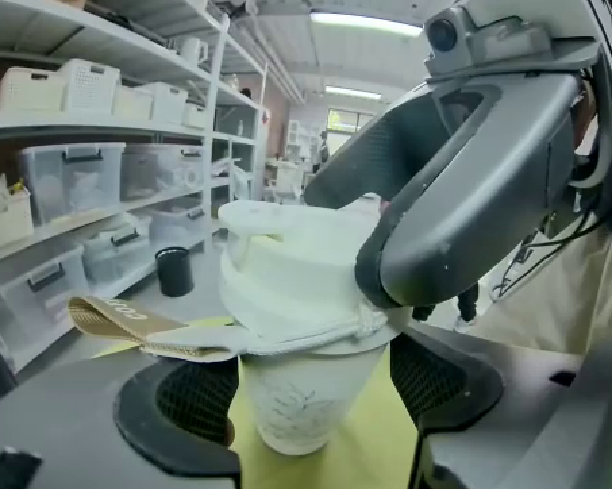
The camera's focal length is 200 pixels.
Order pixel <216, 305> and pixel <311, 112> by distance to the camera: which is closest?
Pixel <216, 305>.
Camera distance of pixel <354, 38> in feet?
7.0ft.
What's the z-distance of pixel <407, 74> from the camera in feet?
9.2ft.
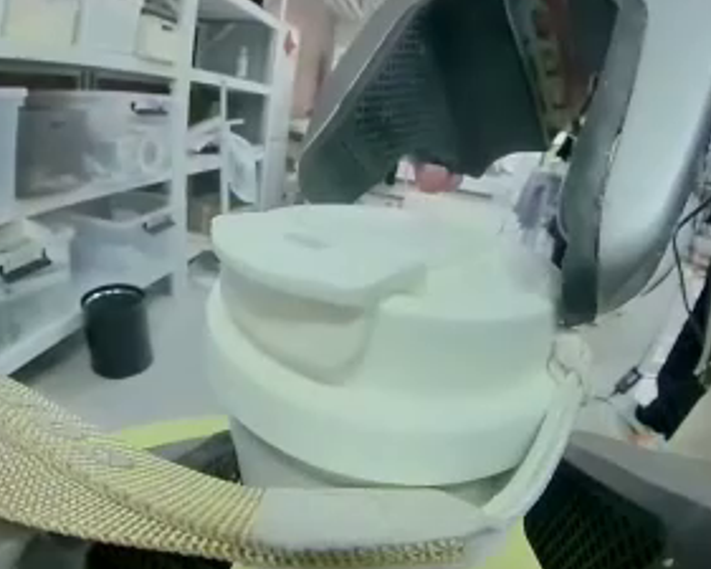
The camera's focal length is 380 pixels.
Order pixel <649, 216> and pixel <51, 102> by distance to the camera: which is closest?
Pixel <649, 216>.
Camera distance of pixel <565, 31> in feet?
0.4ft.
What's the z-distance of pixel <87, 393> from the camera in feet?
3.6ft.
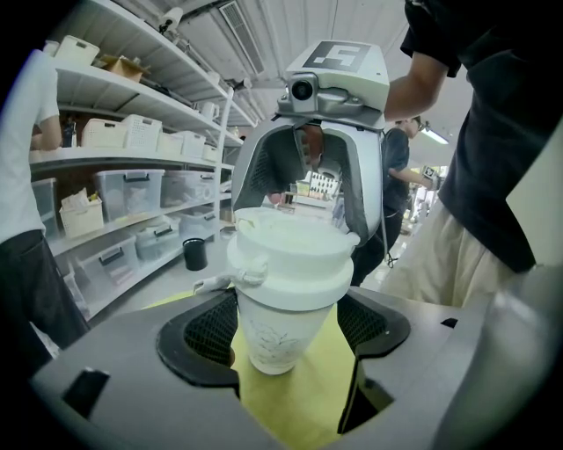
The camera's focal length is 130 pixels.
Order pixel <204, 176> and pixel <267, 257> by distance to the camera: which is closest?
Pixel <267, 257>.
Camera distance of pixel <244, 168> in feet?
0.4ft.
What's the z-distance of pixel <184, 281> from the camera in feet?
3.1ft.
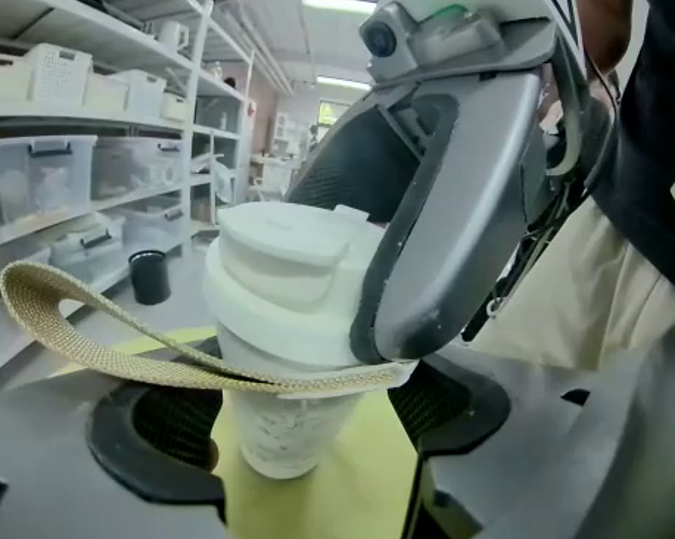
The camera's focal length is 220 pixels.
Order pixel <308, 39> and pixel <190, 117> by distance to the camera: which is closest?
Pixel <190, 117>.
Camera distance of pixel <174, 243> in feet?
4.4ft.
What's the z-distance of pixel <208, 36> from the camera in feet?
3.3ft.
